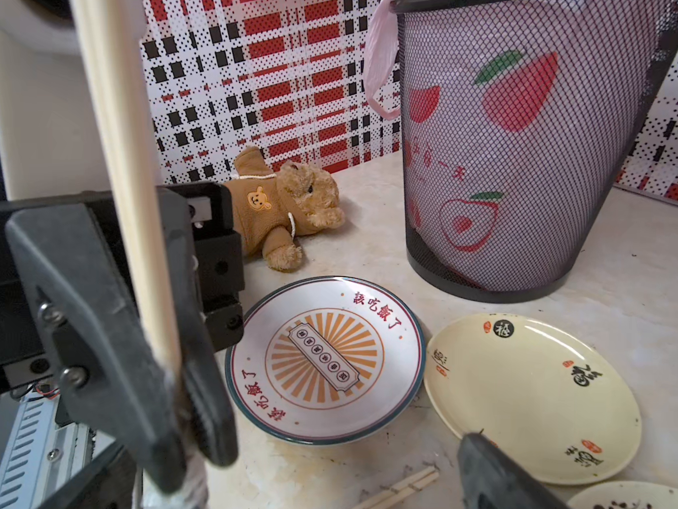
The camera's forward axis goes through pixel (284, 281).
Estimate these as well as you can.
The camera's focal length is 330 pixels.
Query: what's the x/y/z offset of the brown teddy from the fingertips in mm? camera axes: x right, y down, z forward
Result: (-8, -155, 401)
